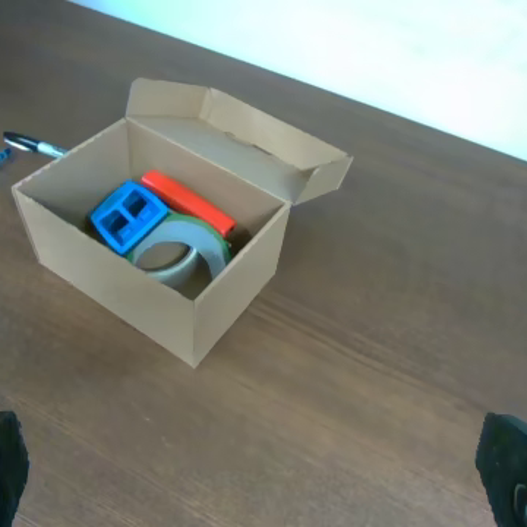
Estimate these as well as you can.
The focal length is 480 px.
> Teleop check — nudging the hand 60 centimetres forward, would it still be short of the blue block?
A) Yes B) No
B
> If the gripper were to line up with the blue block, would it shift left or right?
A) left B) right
A
